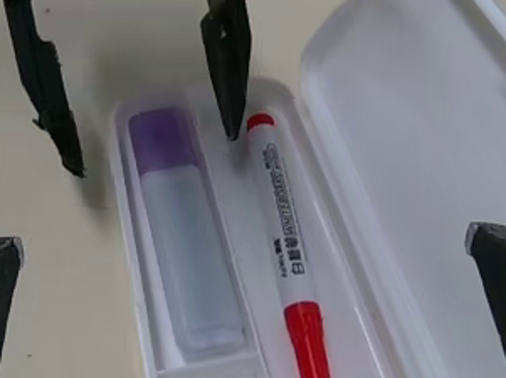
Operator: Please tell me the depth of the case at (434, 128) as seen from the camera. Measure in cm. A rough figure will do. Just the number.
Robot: 24
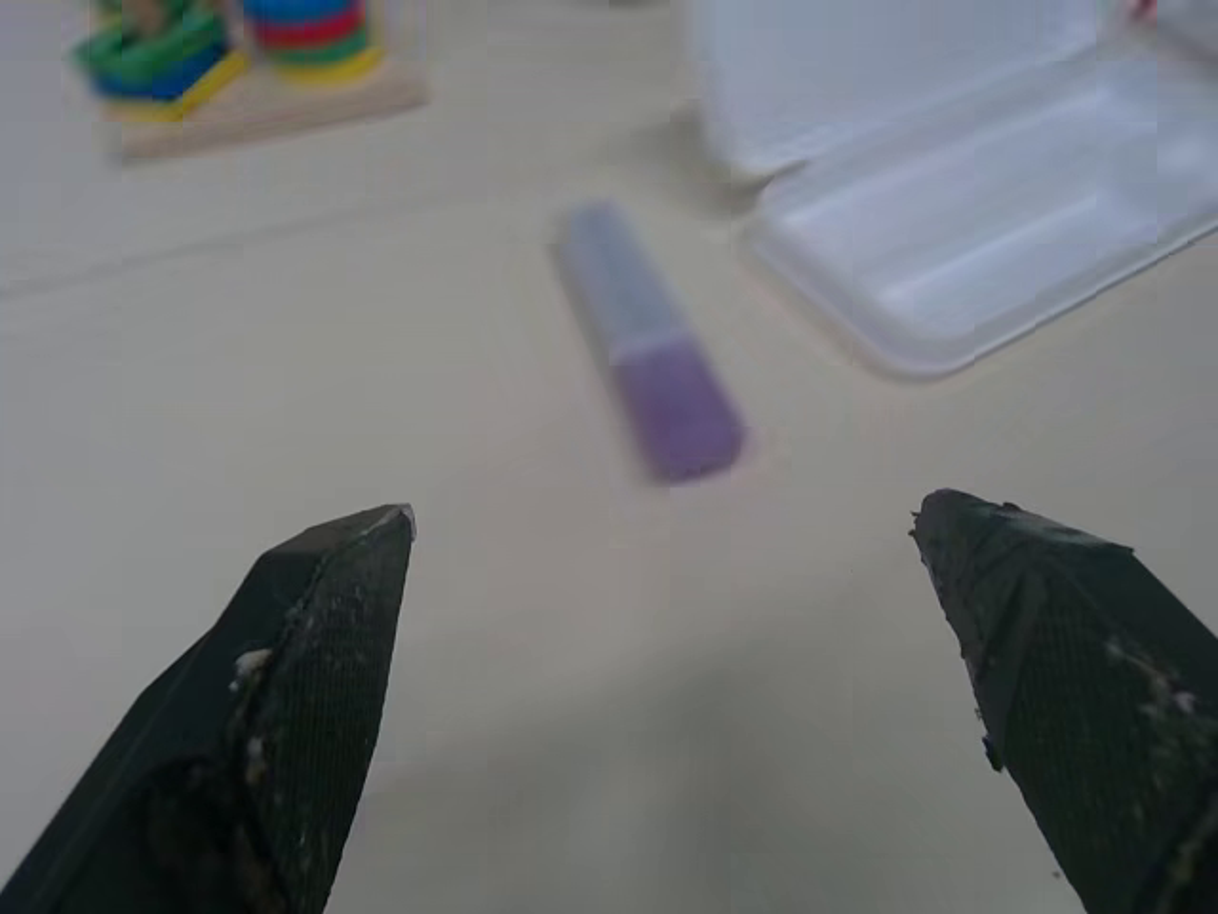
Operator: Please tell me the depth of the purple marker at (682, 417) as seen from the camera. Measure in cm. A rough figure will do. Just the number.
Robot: 20
